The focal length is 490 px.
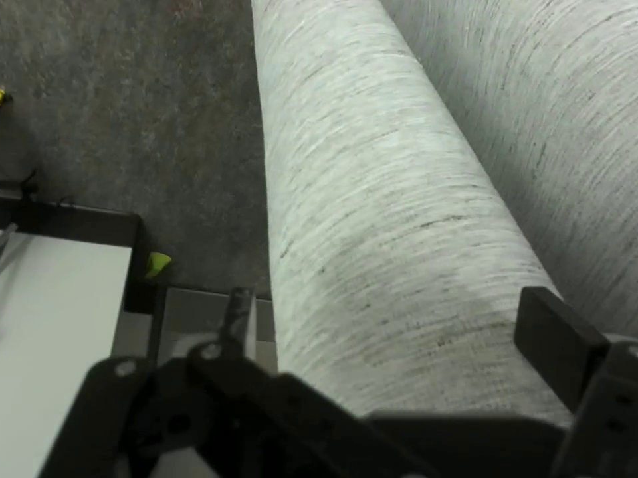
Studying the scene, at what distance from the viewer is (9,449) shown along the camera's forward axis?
1139 mm

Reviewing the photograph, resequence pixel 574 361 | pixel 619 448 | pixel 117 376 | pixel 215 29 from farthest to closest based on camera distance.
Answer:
pixel 215 29
pixel 574 361
pixel 117 376
pixel 619 448

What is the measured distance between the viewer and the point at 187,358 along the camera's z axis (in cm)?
11.2

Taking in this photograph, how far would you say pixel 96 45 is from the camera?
123.3 centimetres

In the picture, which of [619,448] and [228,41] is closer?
[619,448]

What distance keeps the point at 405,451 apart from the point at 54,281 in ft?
5.247

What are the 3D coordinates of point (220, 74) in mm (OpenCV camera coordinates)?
(-270, -453, 1331)

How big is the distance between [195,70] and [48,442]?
1036 mm

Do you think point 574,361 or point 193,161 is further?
point 193,161

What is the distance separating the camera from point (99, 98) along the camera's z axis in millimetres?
1343

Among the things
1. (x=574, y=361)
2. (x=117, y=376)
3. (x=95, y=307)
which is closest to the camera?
(x=117, y=376)

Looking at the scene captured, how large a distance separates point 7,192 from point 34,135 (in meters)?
0.274

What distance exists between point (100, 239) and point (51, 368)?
1.543ft

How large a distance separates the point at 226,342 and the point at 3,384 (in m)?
1.400

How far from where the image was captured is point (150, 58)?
1.273m

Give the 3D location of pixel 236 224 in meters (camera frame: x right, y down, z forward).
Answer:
(-0.307, -0.055, 1.789)

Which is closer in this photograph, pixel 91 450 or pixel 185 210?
pixel 91 450

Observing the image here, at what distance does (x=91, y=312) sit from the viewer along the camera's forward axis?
4.696ft

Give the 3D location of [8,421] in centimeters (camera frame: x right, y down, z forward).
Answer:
(-77.4, 45.7, 117.5)

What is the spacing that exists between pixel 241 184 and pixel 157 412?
61.66 inches

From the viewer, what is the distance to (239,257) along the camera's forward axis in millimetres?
1931

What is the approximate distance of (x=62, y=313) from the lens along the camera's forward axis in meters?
1.395

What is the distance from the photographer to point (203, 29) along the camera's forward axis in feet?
4.045
